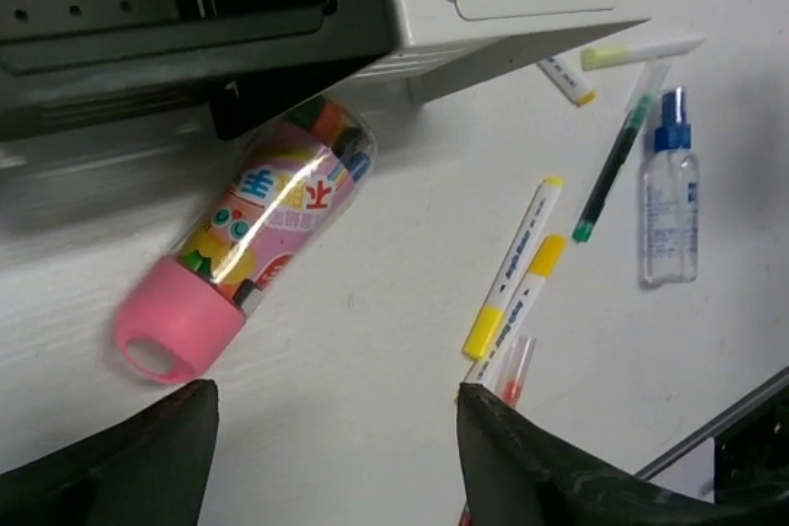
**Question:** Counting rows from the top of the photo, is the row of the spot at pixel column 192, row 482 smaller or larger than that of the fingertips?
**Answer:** larger

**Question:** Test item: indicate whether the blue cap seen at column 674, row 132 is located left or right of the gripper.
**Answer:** right

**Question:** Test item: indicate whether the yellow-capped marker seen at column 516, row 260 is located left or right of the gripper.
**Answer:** right

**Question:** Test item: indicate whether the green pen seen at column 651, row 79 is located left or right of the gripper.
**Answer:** right

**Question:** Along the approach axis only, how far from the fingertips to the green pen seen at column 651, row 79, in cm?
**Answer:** 30.4 centimeters

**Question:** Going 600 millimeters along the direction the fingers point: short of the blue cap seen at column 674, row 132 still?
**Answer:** no

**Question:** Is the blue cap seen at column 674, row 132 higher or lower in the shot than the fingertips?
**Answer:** higher

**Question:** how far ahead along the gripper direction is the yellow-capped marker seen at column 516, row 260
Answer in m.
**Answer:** 0.166 meters

